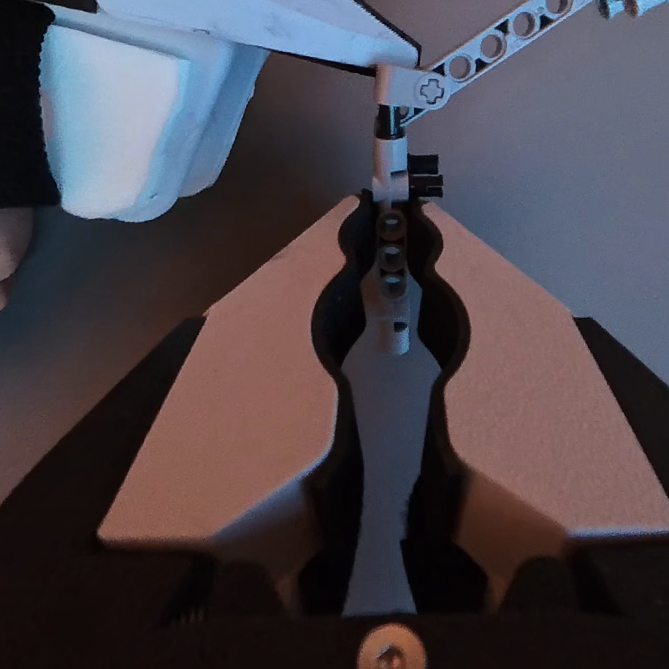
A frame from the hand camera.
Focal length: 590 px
Estimate depth: the point at 313,591. Use a full sentence.
The point at 313,591 appears at a camera distance of 16.4 cm.
Estimate how far from the lens the point at 310,384 is. Use a full sentence.
Measured from the camera, the point at 310,384 is 8.6 cm away.
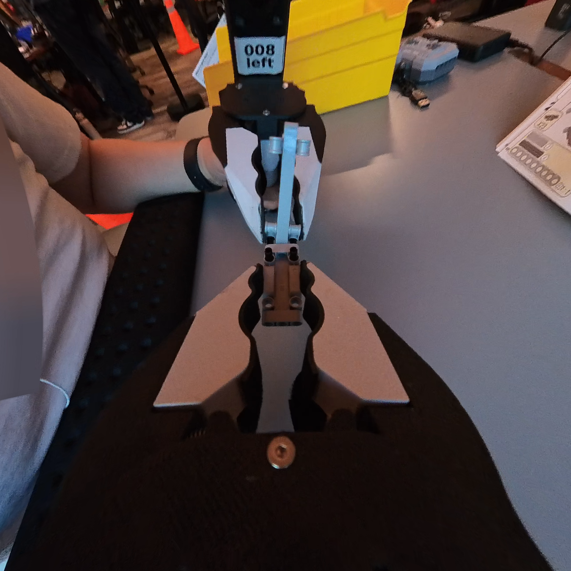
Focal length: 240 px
Estimate depth: the point at 460,158. Use a full sentence.
The point at 460,158 appears at a camera distance of 27.9 cm.
Estimate how far from the lens the point at 181,253 is. Use a full sentence.
Measured from the camera, the point at 181,253 is 26.9 cm away.
